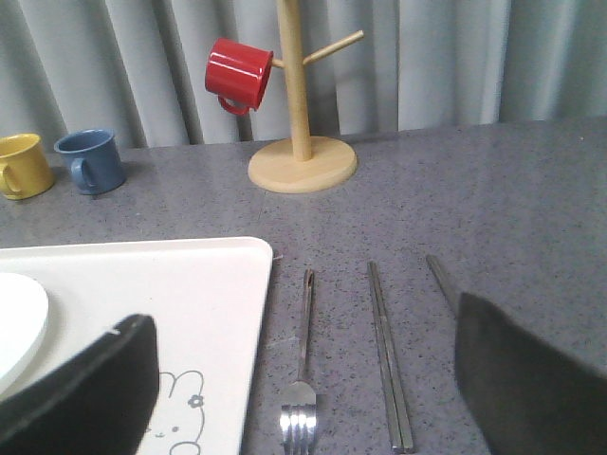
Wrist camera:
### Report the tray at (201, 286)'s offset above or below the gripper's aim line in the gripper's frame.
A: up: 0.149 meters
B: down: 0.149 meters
B

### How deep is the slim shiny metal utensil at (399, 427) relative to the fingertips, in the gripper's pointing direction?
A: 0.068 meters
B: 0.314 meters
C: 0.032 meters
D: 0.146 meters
D

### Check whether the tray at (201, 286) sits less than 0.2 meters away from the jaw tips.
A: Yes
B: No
B

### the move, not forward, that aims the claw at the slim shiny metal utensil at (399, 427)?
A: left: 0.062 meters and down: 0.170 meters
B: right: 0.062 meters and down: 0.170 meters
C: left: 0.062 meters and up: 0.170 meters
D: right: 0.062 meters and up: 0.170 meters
B

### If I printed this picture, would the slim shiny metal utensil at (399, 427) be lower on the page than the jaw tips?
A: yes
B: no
A

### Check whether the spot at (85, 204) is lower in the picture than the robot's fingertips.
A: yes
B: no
B

